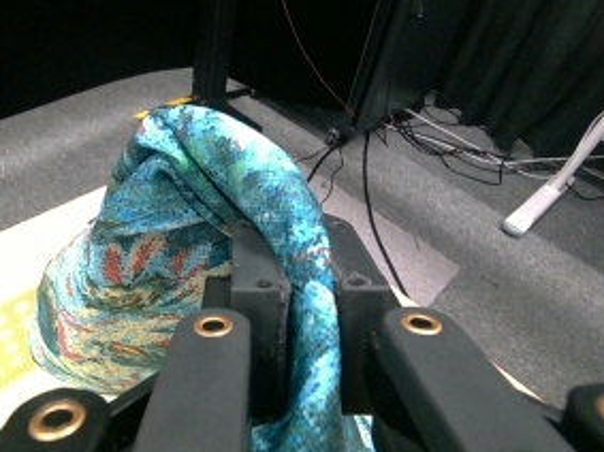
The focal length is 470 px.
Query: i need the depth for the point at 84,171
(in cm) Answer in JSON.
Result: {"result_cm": 134}
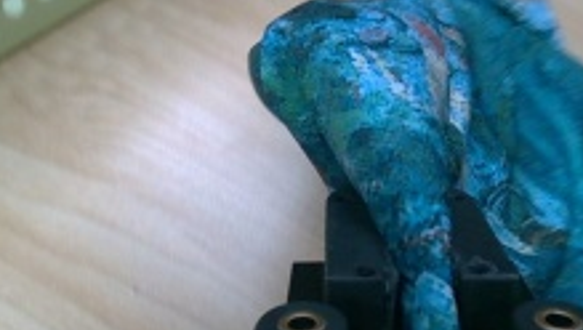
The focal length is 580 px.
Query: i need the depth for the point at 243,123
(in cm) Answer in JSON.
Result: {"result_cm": 25}
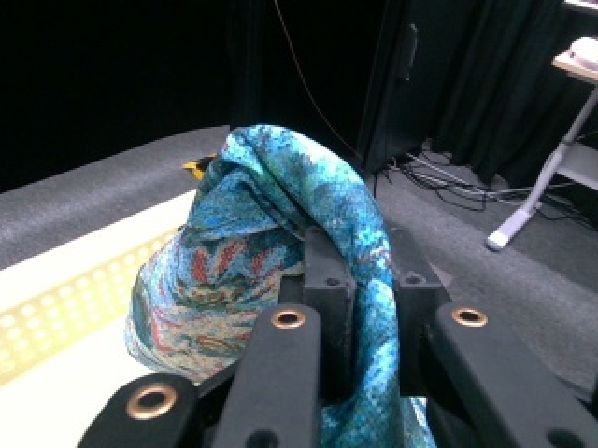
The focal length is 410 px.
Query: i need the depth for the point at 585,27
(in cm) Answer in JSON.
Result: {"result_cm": 154}
